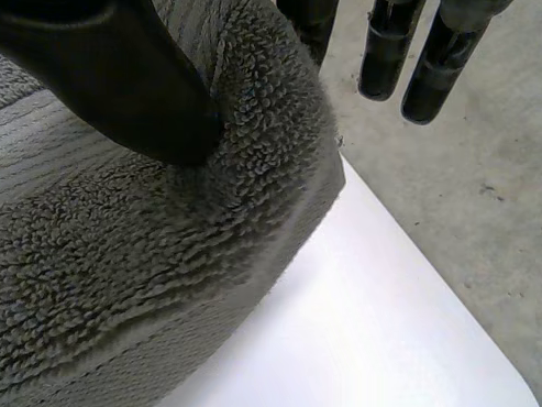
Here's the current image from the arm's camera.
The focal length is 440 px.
Input: Give me the difference in range between the spot at pixel 504,161 and the spot at pixel 388,342, the first being farther. Measure in inches.
Output: 3.6 inches
Input: Hey, which is nearer the camera, the spot at pixel 375,327 or the spot at pixel 522,54?
Output: the spot at pixel 375,327
Input: What's the camera depth reading for the spot at pixel 312,255? Measure in inches.
Output: 16.3 inches
Input: How far does the camera sit from the spot at pixel 338,262? Measure in inches.
Output: 17.1 inches
Input: What's the camera's distance to the spot at pixel 460,251? Measure in inches.
Output: 21.1 inches
Input: The spot at pixel 338,262 to the spot at pixel 460,251, how far? Measure in inches.
Output: 7.6 inches
